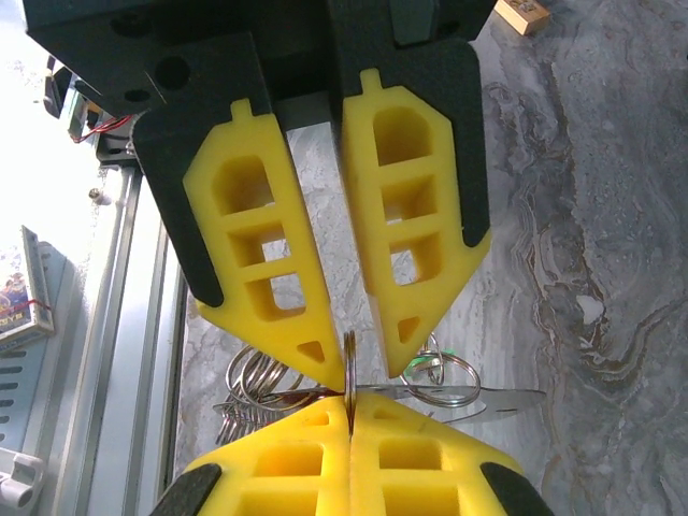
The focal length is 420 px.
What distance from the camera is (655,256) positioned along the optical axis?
316mm

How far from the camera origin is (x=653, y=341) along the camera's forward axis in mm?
289

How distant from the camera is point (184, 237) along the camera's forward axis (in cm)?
8.2

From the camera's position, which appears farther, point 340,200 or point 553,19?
point 553,19

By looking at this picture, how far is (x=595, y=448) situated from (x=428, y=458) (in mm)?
252

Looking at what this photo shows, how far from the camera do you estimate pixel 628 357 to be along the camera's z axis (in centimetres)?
28.5

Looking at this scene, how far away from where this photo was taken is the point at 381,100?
7.8 centimetres

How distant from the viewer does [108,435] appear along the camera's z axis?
0.883 ft

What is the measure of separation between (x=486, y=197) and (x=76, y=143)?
391mm

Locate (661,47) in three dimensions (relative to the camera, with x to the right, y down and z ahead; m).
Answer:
(0.312, -0.208, 0.411)

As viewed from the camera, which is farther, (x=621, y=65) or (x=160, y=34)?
(x=621, y=65)

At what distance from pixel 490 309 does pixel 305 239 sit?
0.248m

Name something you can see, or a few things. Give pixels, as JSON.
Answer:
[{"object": "thin metal keyring", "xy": [349, 360]}]

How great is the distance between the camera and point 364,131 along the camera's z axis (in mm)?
79

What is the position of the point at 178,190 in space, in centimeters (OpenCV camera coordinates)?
(-3.2, -1.3, 8.0)

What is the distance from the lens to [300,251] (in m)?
0.084

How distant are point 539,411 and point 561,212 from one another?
157mm

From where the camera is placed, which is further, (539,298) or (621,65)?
(621,65)
